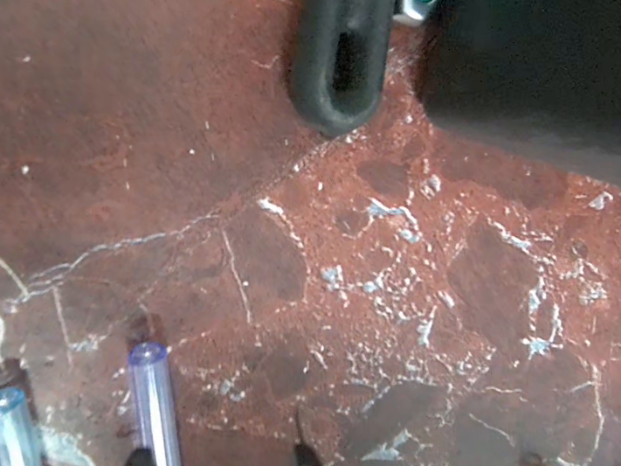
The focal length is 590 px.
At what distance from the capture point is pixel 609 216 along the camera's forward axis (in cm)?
21.8

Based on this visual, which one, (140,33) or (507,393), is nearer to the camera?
(140,33)

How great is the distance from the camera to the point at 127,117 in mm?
137

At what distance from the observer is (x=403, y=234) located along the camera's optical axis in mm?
181

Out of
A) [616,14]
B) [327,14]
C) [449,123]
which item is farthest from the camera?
[449,123]

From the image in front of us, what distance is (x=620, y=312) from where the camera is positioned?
22.9 cm

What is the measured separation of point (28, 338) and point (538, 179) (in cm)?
15.8

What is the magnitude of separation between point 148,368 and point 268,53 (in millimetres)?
80

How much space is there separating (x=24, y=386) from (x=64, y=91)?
6.8 centimetres

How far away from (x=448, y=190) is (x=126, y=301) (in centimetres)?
10.0

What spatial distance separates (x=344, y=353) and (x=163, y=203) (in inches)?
2.72

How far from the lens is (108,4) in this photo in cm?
12.9

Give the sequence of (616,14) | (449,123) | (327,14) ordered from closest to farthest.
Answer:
(616,14), (327,14), (449,123)

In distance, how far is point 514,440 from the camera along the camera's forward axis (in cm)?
21.8

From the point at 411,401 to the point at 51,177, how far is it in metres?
0.12

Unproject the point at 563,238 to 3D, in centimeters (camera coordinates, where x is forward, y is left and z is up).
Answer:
(21.0, -8.1, 0.0)

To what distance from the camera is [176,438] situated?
159 millimetres

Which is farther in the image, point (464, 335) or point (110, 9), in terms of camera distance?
point (464, 335)

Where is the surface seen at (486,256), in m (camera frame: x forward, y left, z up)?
(0.197, -0.053, -0.005)

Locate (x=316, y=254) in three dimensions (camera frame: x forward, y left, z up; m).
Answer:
(0.169, 0.000, -0.005)

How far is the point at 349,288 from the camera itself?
0.579 ft

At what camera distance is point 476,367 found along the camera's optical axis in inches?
8.04

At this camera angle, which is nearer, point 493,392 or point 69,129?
point 69,129
